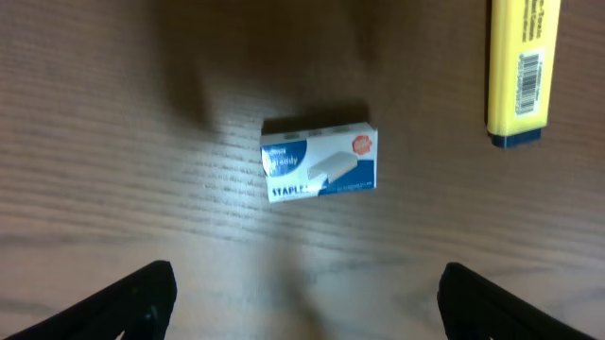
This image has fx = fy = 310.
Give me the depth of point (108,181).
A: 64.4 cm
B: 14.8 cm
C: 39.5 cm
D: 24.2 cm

B

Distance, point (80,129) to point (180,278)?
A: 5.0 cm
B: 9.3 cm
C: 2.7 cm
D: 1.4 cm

B

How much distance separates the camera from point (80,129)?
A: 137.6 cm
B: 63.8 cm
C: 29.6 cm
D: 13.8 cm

D

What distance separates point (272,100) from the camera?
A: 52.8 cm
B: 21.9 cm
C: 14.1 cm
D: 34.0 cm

C

